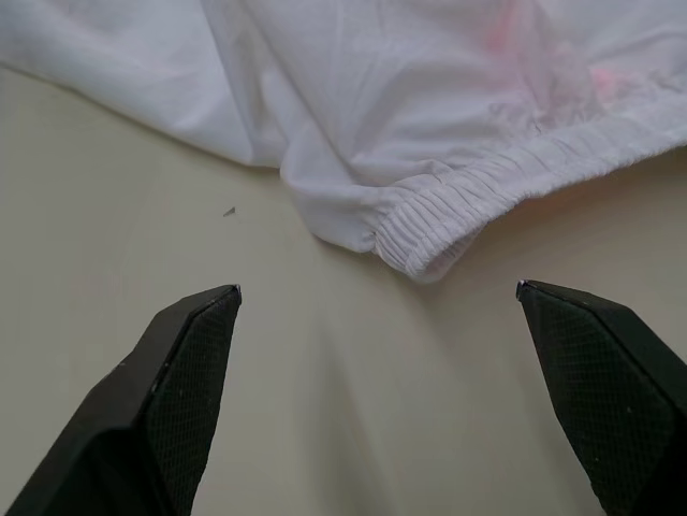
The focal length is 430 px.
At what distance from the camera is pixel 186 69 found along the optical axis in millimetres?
200

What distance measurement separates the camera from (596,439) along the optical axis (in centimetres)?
7.2

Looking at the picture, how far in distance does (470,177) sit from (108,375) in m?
0.113

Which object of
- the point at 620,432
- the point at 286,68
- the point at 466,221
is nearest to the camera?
the point at 620,432

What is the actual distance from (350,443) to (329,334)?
0.039m

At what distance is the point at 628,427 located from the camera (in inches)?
2.54

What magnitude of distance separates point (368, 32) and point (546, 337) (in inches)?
4.44

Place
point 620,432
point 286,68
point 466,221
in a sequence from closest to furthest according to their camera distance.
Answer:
point 620,432, point 466,221, point 286,68

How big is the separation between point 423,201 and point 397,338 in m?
0.054

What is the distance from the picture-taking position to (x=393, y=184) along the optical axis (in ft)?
0.486

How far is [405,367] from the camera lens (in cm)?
15.6

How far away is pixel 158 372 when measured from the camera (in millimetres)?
63

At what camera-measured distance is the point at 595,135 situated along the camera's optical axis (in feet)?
0.451

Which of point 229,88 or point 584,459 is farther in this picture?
point 229,88

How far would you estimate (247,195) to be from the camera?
191mm

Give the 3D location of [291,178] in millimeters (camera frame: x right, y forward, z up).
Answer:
(-18, 165, 31)

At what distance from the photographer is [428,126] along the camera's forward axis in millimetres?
146

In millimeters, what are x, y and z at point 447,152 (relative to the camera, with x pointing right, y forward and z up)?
(37, 145, 36)

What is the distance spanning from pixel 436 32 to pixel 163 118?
0.420 feet

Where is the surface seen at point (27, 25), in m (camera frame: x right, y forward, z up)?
(-0.158, 0.213, 0.118)

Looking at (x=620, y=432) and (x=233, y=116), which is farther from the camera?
(x=233, y=116)

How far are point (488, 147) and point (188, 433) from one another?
0.126 metres
